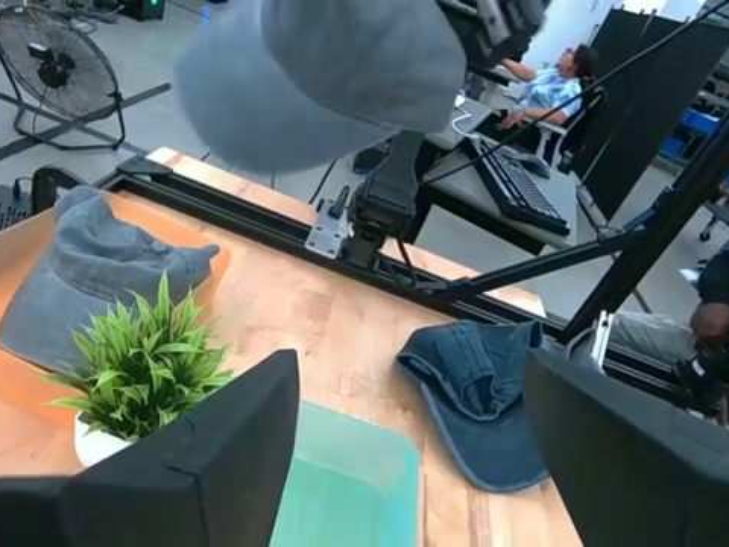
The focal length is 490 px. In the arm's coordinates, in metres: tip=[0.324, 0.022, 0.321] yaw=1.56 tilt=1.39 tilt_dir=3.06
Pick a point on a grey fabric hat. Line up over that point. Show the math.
Grey fabric hat: pixel (104, 263)
Where the gripper would land: below the image
Offset right in the image: about -0.179 m
Offset up in the image: about 0.310 m
Image right, in the arm's axes = (cos(yaw), sin(yaw)) = (cos(1.56), sin(1.56)) = (0.011, 1.000)
Image up, in the arm's axes = (-sin(yaw), cos(yaw)) = (-1.000, 0.011)
Move = offset right * image right + offset up * image up = -0.179 * (0.011, 1.000) + 0.310 * (-1.000, 0.011) = (-0.312, -0.176) m
Target = tip + move = (0.324, 0.022) + (-0.312, -0.176) = (0.012, -0.154) m
Distance to move = sqrt((-0.312)^2 + (-0.176)^2) = 0.358 m
Lined up to begin with (within 0.02 m)? 0.358 >= 0.02, so no
